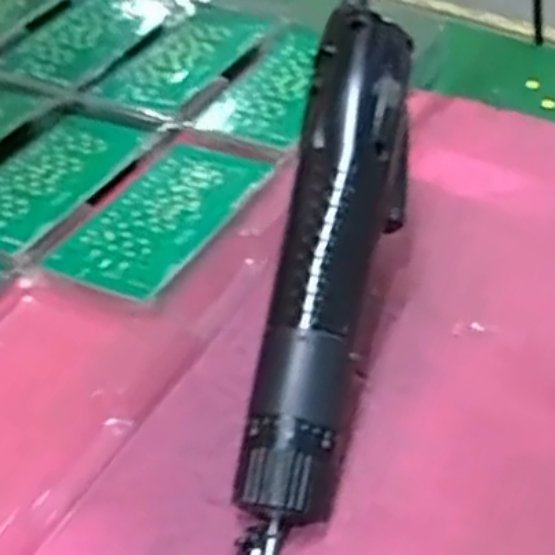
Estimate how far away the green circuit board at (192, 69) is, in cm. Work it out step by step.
Edges: (93, 92), (270, 22)
Physical span ~ 10.7 cm
Span in the image = sqrt((270 - 93)**2 + (92 - 22)**2) = 190 px
Focal length ~ 930 px
Distance from the camera = focal length * physical span / span in the image = 930 * 10.7 / 190 = 52.4 cm
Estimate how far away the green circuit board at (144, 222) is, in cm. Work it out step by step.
Edges: (43, 265), (272, 165)
Physical span ~ 11.5 cm
Span in the image = sqrt((272 - 43)**2 + (265 - 165)**2) = 250 px
Distance from the camera = focal length * physical span / span in the image = 930 * 11.5 / 250 = 42.8 cm
